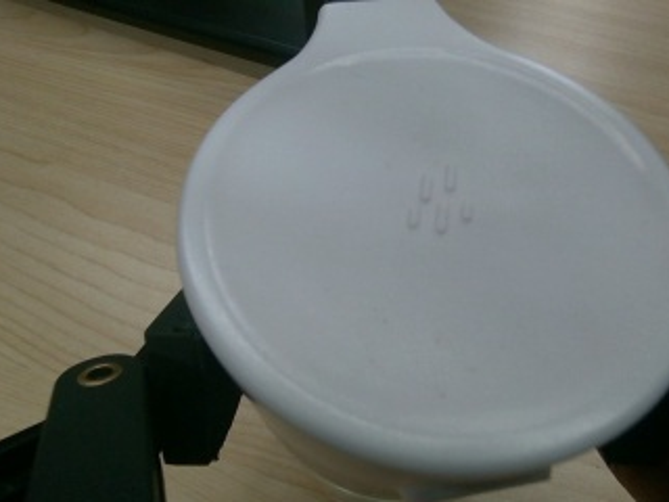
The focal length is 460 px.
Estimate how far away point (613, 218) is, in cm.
7.2
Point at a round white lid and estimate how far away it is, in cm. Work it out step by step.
Pixel: (437, 241)
Opposite edges: (251, 88), (617, 434)
Size in pixels = √((617 − 251)² + (434 − 88)²) = 504 px
Physical size ≈ 7.9 cm
Distance from the camera = focal length × physical size ÷ size in pixels = 460 × 7.9 ÷ 504 = 7.2 cm
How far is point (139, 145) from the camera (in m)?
0.228
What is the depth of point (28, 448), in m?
0.064
